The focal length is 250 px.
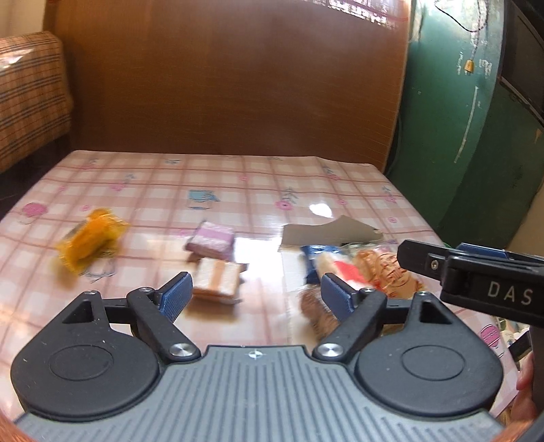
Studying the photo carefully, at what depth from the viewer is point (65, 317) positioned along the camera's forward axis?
0.201ft

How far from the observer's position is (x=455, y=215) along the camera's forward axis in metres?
0.793

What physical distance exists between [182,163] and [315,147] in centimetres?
72.9

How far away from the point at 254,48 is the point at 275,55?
0.090 metres

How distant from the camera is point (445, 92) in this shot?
765 millimetres

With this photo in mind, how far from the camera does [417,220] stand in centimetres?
45.9

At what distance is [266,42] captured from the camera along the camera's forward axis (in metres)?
0.860

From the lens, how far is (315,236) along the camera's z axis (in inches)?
15.36

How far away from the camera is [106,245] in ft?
1.031

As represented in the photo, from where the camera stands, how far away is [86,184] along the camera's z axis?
430 millimetres

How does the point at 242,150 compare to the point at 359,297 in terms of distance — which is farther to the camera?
the point at 242,150

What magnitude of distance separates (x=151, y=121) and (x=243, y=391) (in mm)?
1168

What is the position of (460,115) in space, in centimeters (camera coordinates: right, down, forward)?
(79.1, -38.8, 69.3)

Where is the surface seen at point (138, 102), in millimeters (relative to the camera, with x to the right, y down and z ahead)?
(-558, -499, 948)

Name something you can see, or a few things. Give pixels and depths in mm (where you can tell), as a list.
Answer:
- orange-printed pack (384, 268)
- purple pack (211, 238): 335 mm
- orange snack (88, 240): 279 mm
- red-labelled pack (343, 270)
- beige wafer pack (217, 281): 281 mm
- low cardboard box (326, 229): 393 mm

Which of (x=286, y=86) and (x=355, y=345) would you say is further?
(x=286, y=86)

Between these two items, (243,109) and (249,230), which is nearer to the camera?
(249,230)

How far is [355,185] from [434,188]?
664 millimetres
